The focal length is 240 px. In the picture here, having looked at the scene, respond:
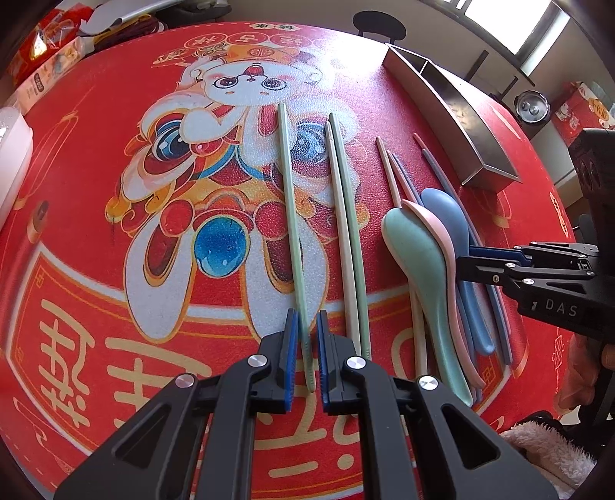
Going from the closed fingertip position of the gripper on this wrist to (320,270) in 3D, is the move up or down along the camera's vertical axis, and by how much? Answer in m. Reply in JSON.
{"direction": "up", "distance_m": 0.026}

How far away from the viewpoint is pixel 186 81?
0.625ft

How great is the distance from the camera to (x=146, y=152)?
150mm

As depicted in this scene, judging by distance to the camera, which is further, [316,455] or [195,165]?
[195,165]

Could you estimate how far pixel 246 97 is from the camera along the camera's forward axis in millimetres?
190

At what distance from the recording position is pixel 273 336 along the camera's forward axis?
9.8cm

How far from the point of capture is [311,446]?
105 mm

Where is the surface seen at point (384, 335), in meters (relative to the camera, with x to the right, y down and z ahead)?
(0.049, 0.049, 0.136)

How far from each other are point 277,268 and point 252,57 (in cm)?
29.0

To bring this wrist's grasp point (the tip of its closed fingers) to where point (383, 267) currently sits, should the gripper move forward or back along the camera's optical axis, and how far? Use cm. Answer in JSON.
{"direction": "forward", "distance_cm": 2.1}

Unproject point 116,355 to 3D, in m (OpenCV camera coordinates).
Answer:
(-0.115, 0.061, 0.100)

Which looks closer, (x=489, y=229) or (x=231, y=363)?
(x=231, y=363)

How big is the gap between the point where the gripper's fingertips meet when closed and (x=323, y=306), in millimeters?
13

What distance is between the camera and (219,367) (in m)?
0.113

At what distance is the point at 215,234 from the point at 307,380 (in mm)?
102

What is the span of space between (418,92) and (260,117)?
0.214 meters

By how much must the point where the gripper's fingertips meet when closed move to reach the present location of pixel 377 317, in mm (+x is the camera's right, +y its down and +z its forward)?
(45, 3, 8)

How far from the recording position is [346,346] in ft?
0.303

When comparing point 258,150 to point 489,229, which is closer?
point 258,150

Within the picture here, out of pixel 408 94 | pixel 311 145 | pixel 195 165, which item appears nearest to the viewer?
pixel 195 165

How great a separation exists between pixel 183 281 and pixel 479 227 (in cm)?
25.6

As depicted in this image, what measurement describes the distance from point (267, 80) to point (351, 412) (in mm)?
289

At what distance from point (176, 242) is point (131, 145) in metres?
0.117

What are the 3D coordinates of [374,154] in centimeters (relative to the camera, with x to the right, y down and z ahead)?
(6.1, -8.9, 18.9)

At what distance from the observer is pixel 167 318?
11.6 centimetres

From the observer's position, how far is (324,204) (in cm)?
16.0

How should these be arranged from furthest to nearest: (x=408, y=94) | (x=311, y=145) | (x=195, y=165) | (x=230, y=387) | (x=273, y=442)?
1. (x=408, y=94)
2. (x=311, y=145)
3. (x=195, y=165)
4. (x=273, y=442)
5. (x=230, y=387)
